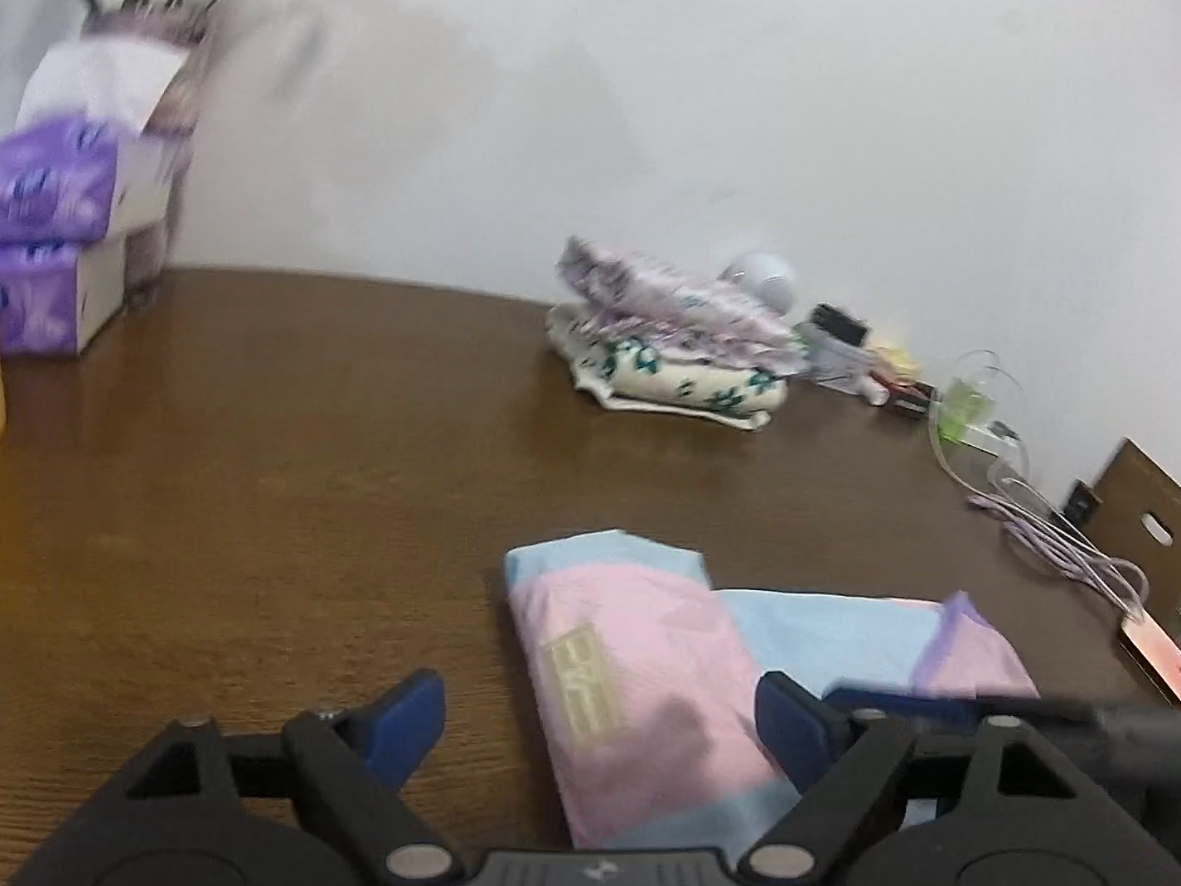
The small gold label near (578, 663) width in centimeters? Number only.
Answer:
1.8
Work out how far the small gold label near (578, 663) is from the camera's viewpoint. In centimeters, please. Number only.
Answer:
19.8
